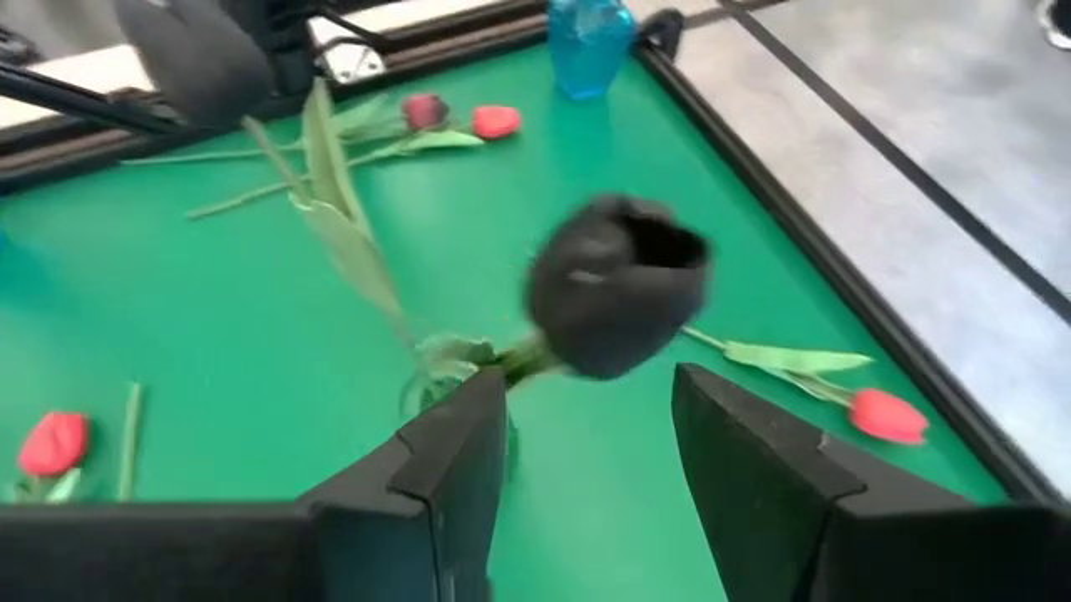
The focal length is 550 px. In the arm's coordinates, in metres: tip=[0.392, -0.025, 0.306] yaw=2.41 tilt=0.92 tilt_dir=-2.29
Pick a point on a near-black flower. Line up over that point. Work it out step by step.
Near-black flower: pixel (623, 265)
Where the gripper would land: (555, 563)
Gap right in the image ≈ 0.006 m
Gap up in the image ≈ 0.016 m
Image right, in the arm's axes = (cos(yaw), sin(yaw)) = (cos(2.41), sin(2.41)) = (-0.744, 0.668)
Image up, in the arm's axes = (-sin(yaw), cos(yaw)) = (-0.668, -0.744)
Move = gap right × image right + gap up × image up = 0.006 × (-0.744, 0.668) + 0.016 × (-0.668, -0.744) = (-0.015, -0.008) m
Target = tip + move = (0.392, -0.025) + (-0.015, -0.008) = (0.377, -0.033) m
Distance to move = √((-0.015)² + (-0.008)²) = 0.017 m
Lined up before the move (within 0.02 m)? 0.017 < 0.02, so yes
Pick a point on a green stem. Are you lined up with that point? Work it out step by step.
Green stem: pixel (128, 459)
Where the gripper would land: (555, 563)
Gap right in the image ≈ -0.312 m
Gap up in the image ≈ 0.066 m
Image right, in the arm's axes = (cos(yaw), sin(yaw)) = (cos(2.41), sin(2.41)) = (-0.744, 0.668)
Image up, in the arm's axes = (-sin(yaw), cos(yaw)) = (-0.668, -0.744)
Move = gap right × image right + gap up × image up = -0.312 × (-0.744, 0.668) + 0.066 × (-0.668, -0.744) = (0.188, -0.258) m
Target = tip + move = (0.392, -0.025) + (0.188, -0.258) = (0.580, -0.283) m
Distance to move = √(0.188² + (-0.258)²) = 0.319 m
Lined up (within 0.02 m)? 0.319 ≥ 0.02, so no
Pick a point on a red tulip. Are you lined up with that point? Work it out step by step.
Red tulip: pixel (887, 417)
Where the gripper would land: (555, 563)
Gap right in the image ≈ 0.247 m
Gap up in the image ≈ 0.094 m
Image right, in the arm's axes = (cos(yaw), sin(yaw)) = (cos(2.41), sin(2.41)) = (-0.744, 0.668)
Image up, in the arm's axes = (-sin(yaw), cos(yaw)) = (-0.668, -0.744)
Move = gap right × image right + gap up × image up = 0.247 × (-0.744, 0.668) + 0.094 × (-0.668, -0.744) = (-0.247, 0.095) m
Target = tip + move = (0.392, -0.025) + (-0.247, 0.095) = (0.145, 0.070) m
Distance to move = √((-0.247)² + 0.095²) = 0.265 m
Lined up (within 0.02 m)? 0.265 ≥ 0.02, so no
